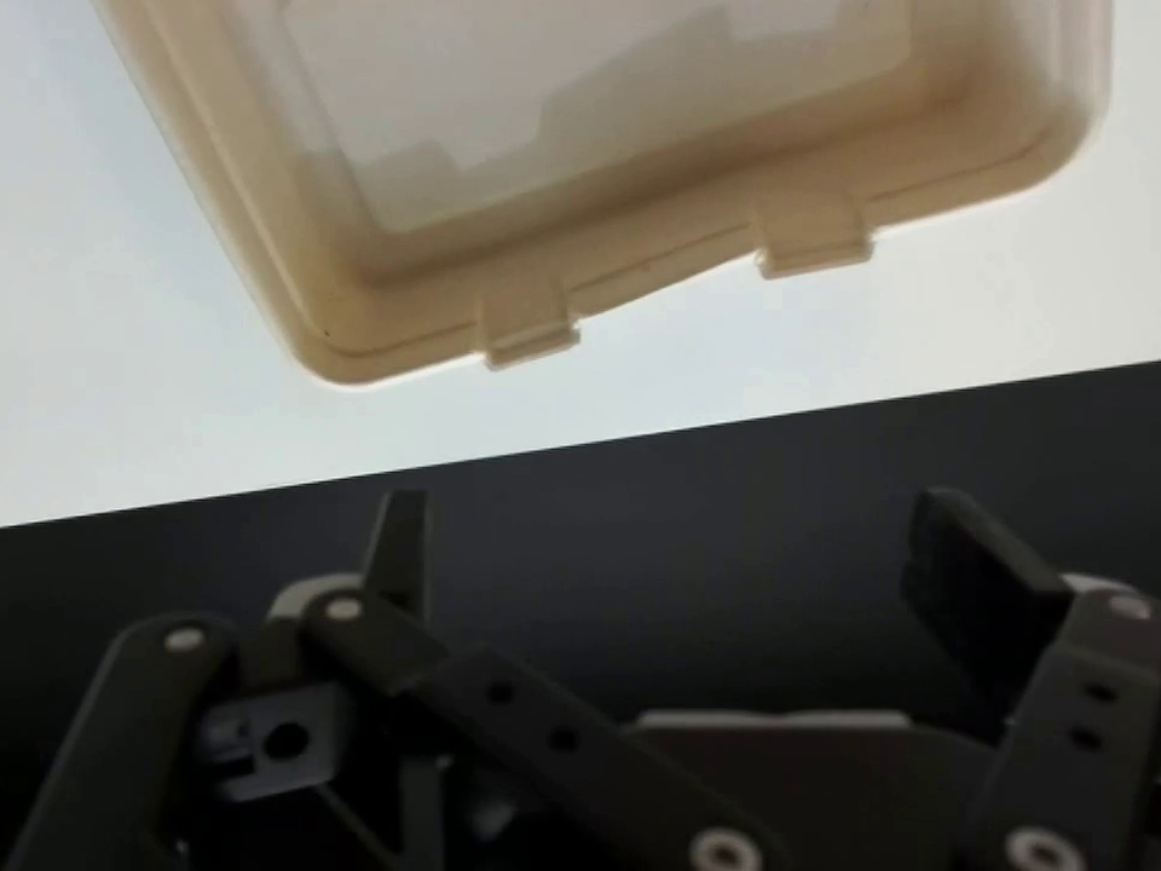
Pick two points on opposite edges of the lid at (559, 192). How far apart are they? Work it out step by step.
Physical size ≈ 21.9 cm
Opposite edges: (194, 192), (1018, 192)
Apparent size = 1018 - 194 = 824 px
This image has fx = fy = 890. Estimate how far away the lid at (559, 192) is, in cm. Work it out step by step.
Distance = focal length × physical size / apparent size = 890 × 21.9 / 824 = 23.7 cm
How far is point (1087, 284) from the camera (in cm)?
28.6
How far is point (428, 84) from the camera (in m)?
0.258
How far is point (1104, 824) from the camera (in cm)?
7.1
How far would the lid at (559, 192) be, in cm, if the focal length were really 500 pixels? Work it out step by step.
Distance = focal length × physical size / apparent size = 500 × 21.9 / 824 = 13.3 cm
